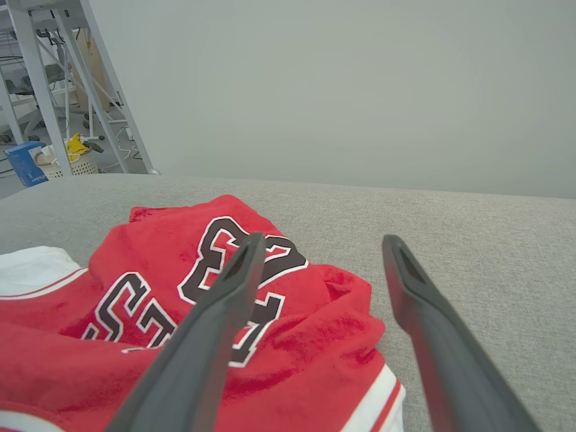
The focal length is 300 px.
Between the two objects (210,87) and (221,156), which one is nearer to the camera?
(210,87)

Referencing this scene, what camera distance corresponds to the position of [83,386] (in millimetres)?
167

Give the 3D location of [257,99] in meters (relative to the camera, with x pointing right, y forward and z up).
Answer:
(-0.063, 0.630, 0.246)

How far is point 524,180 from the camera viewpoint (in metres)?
0.506

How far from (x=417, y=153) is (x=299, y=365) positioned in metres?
0.508

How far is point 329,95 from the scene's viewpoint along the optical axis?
56.3cm

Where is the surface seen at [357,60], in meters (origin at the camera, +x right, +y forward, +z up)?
(0.123, 0.510, 0.274)

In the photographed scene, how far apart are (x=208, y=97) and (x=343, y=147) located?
1.065ft

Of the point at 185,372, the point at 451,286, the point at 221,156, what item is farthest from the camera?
the point at 221,156

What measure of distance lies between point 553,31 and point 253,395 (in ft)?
1.922

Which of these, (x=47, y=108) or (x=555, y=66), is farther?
(x=47, y=108)

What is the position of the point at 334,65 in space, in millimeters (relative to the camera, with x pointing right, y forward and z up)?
(85, 530, 275)

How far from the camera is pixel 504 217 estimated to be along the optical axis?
308 mm

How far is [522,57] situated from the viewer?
413mm

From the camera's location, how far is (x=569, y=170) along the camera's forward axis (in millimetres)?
466

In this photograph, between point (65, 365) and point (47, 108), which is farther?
point (47, 108)

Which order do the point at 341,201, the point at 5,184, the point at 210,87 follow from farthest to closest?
the point at 5,184 → the point at 210,87 → the point at 341,201

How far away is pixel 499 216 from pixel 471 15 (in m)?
0.322

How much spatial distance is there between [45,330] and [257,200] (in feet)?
0.790

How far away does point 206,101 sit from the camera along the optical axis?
683mm

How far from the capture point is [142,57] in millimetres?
688

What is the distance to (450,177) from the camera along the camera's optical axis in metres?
0.556

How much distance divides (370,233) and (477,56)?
1.212 ft
